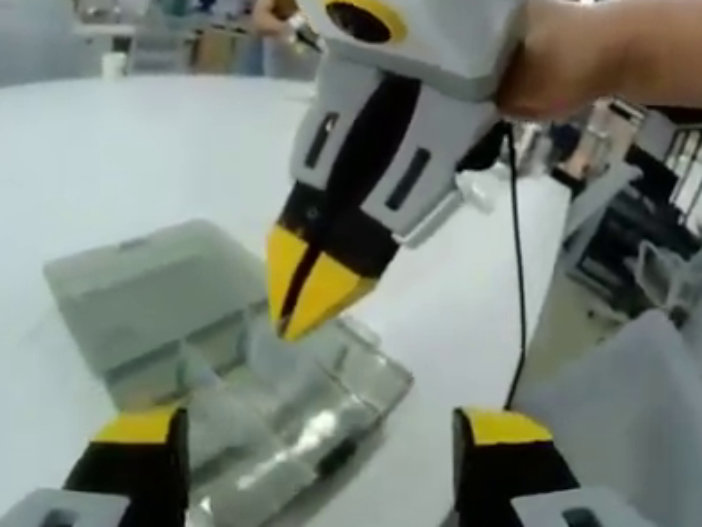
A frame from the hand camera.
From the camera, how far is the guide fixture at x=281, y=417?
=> Maybe 24.4cm.
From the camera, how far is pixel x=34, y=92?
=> Maybe 61.7cm.
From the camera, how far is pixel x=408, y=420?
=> Maybe 27.7cm.
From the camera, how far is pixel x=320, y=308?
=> Maybe 15.7cm.
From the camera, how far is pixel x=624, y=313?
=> Maybe 249.6cm.
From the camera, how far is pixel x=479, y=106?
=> Maybe 12.8cm.
